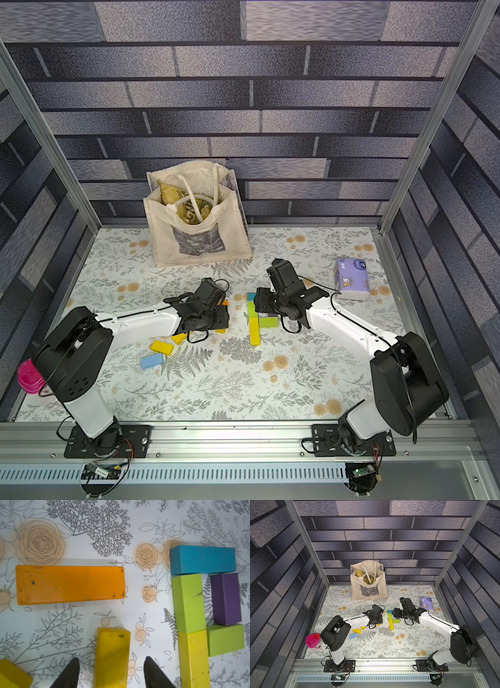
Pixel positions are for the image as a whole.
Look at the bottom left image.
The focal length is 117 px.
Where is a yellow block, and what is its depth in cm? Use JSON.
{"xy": [111, 649], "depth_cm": 10.6}
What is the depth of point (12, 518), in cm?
9.7
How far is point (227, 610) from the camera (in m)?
0.145
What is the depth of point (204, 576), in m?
0.154
